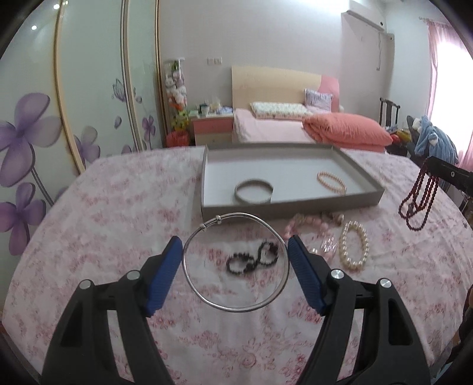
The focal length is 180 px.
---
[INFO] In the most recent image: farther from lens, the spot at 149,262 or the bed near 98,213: the bed near 98,213
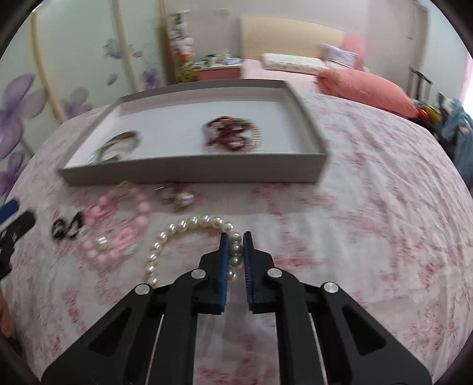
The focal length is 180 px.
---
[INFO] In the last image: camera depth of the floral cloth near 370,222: 12.9 centimetres
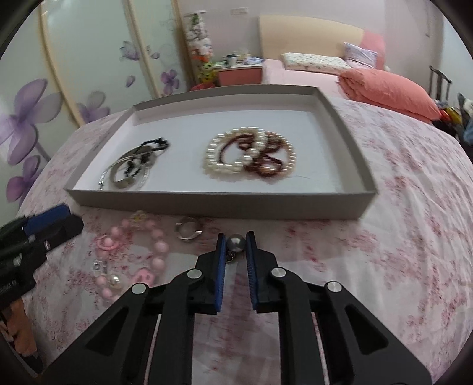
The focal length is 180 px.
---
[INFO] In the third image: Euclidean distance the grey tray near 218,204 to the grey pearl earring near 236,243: 2.9 centimetres
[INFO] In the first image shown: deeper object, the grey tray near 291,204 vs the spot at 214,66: the spot at 214,66
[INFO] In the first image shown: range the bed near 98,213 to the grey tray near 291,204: 32.6 centimetres
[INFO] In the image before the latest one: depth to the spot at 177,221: 13.9 centimetres
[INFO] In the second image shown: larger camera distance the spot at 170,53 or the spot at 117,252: the spot at 170,53
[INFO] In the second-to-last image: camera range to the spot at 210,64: 155.4 centimetres
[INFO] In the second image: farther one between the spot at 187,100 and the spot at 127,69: the spot at 127,69
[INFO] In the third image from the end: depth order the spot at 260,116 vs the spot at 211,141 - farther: the spot at 211,141
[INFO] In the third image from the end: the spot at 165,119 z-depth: 204.3 centimetres
